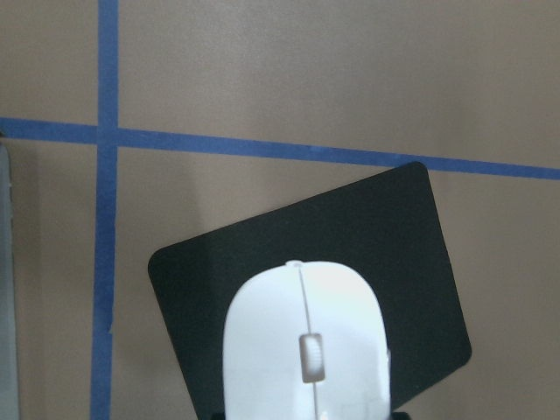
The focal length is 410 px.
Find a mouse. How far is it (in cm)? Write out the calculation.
Pixel: (308, 356)
Endpoints: (223, 339), (386, 339)
Apparent size = 386 - 223 = 163 px
Actual size ~ 5.8 cm
Depth = focal length * actual size / apparent size = 410 * 5.8 / 163 = 14.6 cm
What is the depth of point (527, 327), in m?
0.350
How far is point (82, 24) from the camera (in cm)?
21.2
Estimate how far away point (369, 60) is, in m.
0.284
